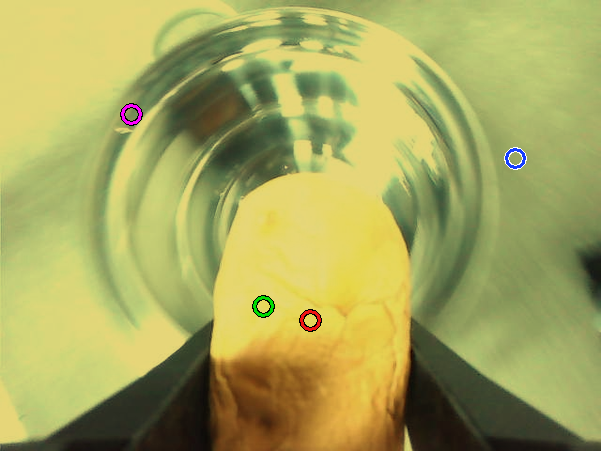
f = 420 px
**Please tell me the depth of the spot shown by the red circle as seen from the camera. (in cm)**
Roughly 9 cm.

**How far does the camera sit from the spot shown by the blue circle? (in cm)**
The camera is 37 cm from the spot shown by the blue circle.

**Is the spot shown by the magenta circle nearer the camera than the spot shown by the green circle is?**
no

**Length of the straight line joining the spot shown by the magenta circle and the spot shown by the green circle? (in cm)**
Around 22 cm.

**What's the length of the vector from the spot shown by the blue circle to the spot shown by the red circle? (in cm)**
It comes to 34 cm.

